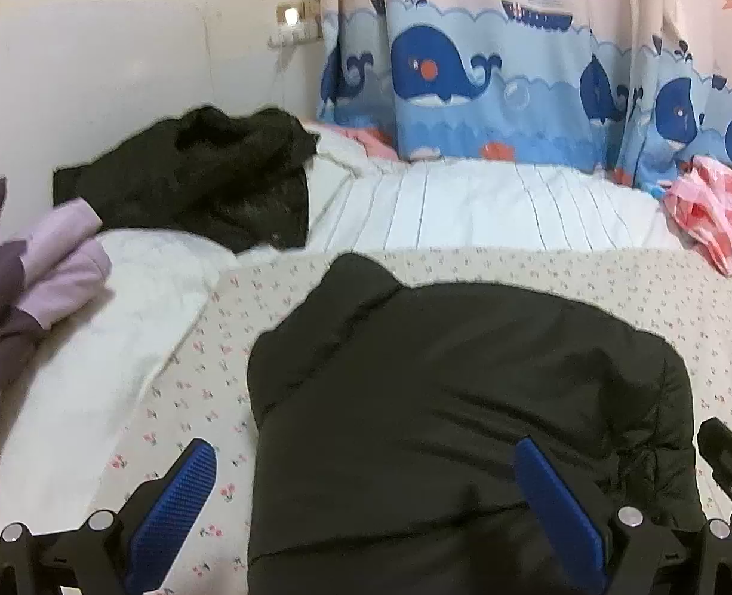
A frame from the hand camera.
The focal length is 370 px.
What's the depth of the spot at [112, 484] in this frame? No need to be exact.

239 mm.

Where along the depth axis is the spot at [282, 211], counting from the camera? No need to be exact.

658 mm.

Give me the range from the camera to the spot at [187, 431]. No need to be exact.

313 mm.

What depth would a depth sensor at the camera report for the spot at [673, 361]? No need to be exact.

158 mm.

